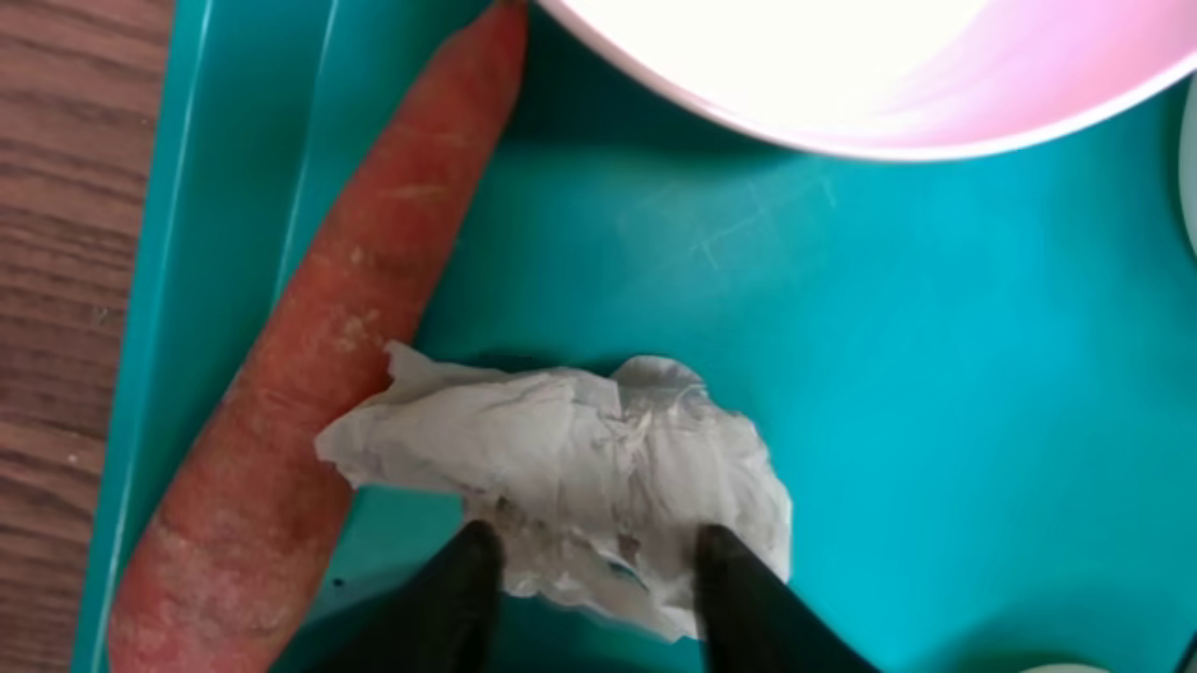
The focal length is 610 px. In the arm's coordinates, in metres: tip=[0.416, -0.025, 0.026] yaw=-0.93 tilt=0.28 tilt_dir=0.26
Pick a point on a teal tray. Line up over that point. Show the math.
Teal tray: pixel (932, 315)
Going straight down, the gripper lands at: (592, 543)
Gap right in the picture ≈ 0.072 m
Gap up in the picture ≈ 0.033 m
Picture right, in the arm's axes = (cos(yaw), sin(yaw)) = (cos(-0.93), sin(-0.93)) = (0.598, -0.802)
Picture up, in the arm's axes = (-sin(yaw), cos(yaw)) = (0.802, 0.598)
Move = gap right × picture right + gap up × picture up = 0.072 × (0.598, -0.802) + 0.033 × (0.802, 0.598) = (0.070, -0.038) m
Target = tip + move = (0.416, -0.025) + (0.070, -0.038) = (0.486, -0.063) m
Length of the move = √(0.070² + (-0.038)²) = 0.080 m
Lined up before moving (within 0.02 m)? 0.080 ≥ 0.02, so no
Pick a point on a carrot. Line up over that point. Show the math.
Carrot: pixel (238, 539)
Going straight down, the gripper lands at: (592, 543)
Gap right in the picture ≈ -0.054 m
Gap up in the picture ≈ 0.003 m
Picture right, in the arm's axes = (cos(yaw), sin(yaw)) = (cos(-0.93), sin(-0.93)) = (0.598, -0.802)
Picture up, in the arm's axes = (-sin(yaw), cos(yaw)) = (0.802, 0.598)
Move = gap right × picture right + gap up × picture up = -0.054 × (0.598, -0.802) + 0.003 × (0.802, 0.598) = (-0.030, 0.045) m
Target = tip + move = (0.416, -0.025) + (-0.030, 0.045) = (0.386, 0.020) m
Length of the move = √((-0.030)² + 0.045²) = 0.054 m
Lined up before moving (within 0.02 m)? 0.054 ≥ 0.02, so no
